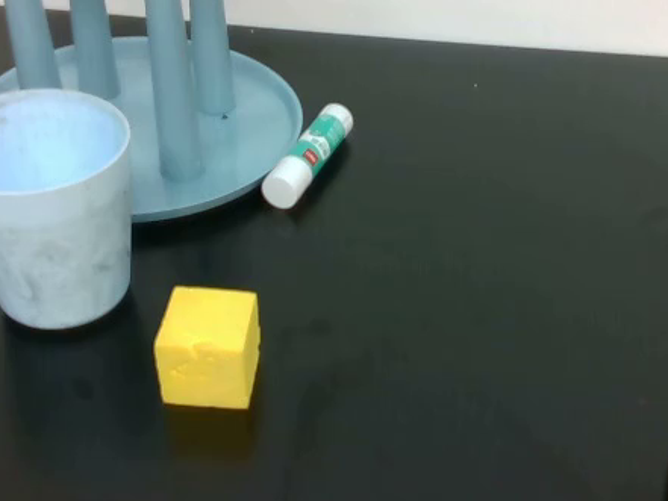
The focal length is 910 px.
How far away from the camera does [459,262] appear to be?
0.437m

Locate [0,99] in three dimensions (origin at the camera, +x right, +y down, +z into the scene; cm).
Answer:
(-13.8, -6.3, 38.8)

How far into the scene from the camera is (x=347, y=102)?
0.547m

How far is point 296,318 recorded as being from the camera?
40.3 cm

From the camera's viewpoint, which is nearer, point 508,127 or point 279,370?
point 279,370

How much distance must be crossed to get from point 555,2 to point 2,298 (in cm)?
39.4

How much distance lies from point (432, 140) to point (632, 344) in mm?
175

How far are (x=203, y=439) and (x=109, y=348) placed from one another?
0.064 meters

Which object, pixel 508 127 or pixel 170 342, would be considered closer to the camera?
pixel 170 342

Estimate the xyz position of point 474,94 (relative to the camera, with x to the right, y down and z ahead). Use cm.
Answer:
(8.6, -9.6, 55.9)

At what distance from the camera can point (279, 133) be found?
20.15 inches

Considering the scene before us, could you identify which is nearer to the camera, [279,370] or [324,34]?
[279,370]

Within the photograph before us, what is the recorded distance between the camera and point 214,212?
46.0cm

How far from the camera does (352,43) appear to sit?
603 millimetres

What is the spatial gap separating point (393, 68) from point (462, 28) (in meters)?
0.067

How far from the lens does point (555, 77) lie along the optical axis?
1.897 feet

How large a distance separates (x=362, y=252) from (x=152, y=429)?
13.8cm

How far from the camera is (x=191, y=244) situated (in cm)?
43.9

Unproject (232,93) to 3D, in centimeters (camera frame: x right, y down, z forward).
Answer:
(-5.8, -9.0, 52.7)

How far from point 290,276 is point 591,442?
153mm

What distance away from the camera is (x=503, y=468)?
346 mm
